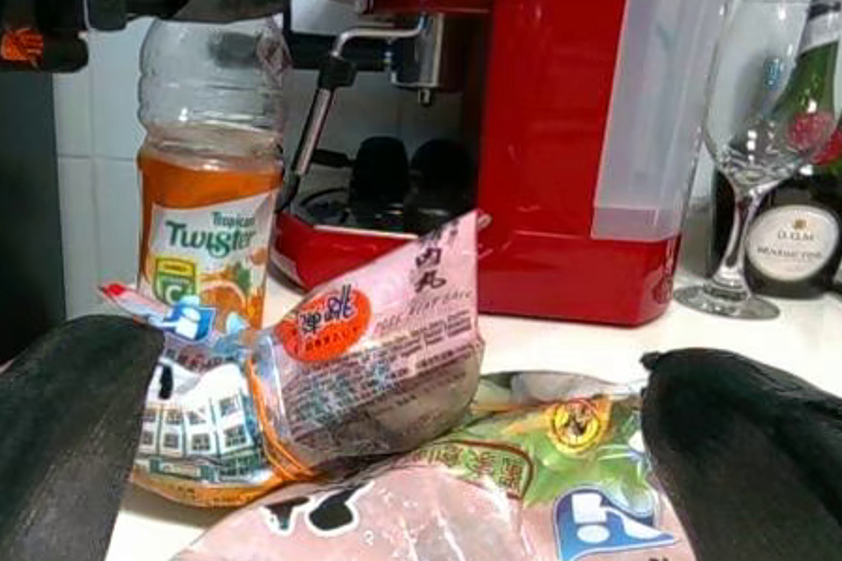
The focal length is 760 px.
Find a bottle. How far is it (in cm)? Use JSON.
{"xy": [212, 79], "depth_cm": 26.0}
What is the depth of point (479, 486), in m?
0.180
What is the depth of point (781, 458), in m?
0.071
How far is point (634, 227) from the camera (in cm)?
43.2
